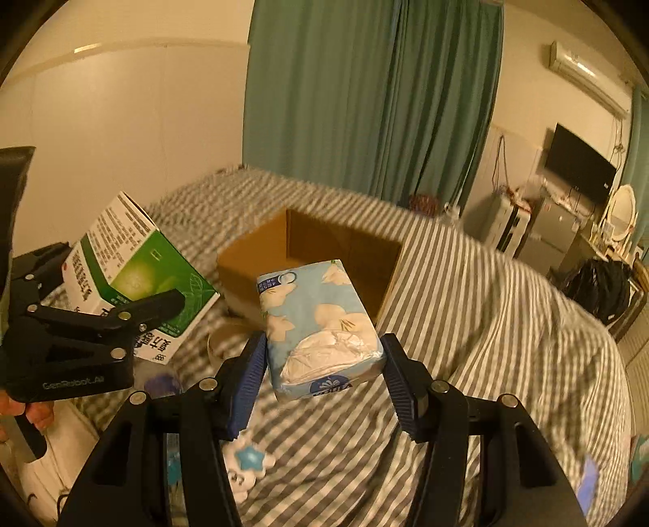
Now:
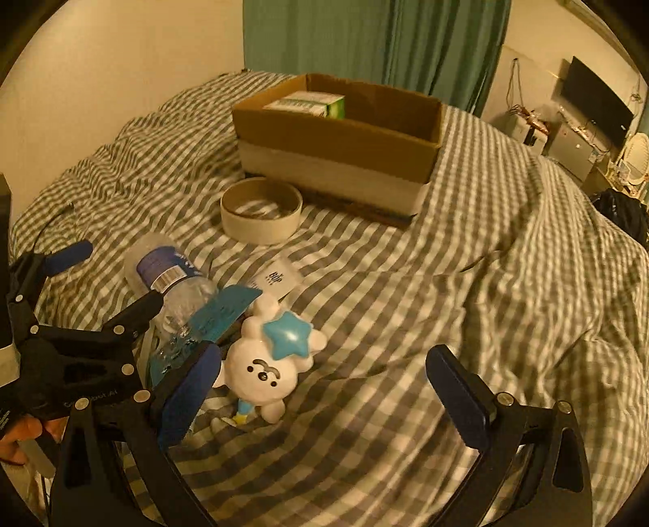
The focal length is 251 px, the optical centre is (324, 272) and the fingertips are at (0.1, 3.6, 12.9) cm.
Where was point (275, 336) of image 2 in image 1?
[242, 458]
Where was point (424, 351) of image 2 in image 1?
[345, 471]
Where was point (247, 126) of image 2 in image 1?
[228, 279]
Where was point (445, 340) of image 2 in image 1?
[363, 465]
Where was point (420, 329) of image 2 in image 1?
[344, 456]
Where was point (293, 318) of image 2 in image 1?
[252, 450]
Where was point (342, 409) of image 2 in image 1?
[281, 501]
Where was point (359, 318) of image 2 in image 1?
[300, 446]
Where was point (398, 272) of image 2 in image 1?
[339, 409]
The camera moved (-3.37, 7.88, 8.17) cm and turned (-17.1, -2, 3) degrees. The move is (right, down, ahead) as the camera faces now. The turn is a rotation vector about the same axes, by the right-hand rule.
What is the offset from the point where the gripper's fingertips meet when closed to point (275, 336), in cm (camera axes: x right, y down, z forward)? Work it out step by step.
In image 1: (242, 458)
Lens distortion: too large to triangulate
Depth by eye ≈ 13.0 cm
Right of the camera = (x - centre x) · depth / focal length = (275 - 324) · 13.0 / 251 = -2.5 cm
Down from the camera = (y - centre y) · depth / focal length = (336 - 272) · 13.0 / 251 = 3.3 cm
From the fingertips = (right, down, depth) - fingertips = (-2.5, 3.3, 13.0) - (0.1, 3.6, 12.9) = (-2.6, -0.3, 0.1) cm
Between the fingers? maybe
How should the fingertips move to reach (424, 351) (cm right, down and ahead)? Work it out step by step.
In image 1: (345, 471)
Lens distortion: noticeable, but triangulation still works here
Corrected for the turn = (345, 471) rotated by (17.1, 2, -3) degrees = (357, 369)
Shift in x = 357 - 424 = -67 px
Pixels from centre = 357 - 324 = 33 px
Depth = (focal length · move right - pixels from centre · move ahead) / shift = (251 · (-3.37) - 33 · 8.17) / (-67) = (-845.87 - 269.61) / (-67) = -1115.48 / (-67) = 16.6 cm
Right of the camera ≈ 7.4 cm
Down from the camera ≈ 5.8 cm
From the fingertips = (right, down, depth) - fingertips = (7.4, 5.8, 16.6) - (0.1, 3.6, 12.9) = (7.3, 2.2, 3.7) cm
Between the fingers? no
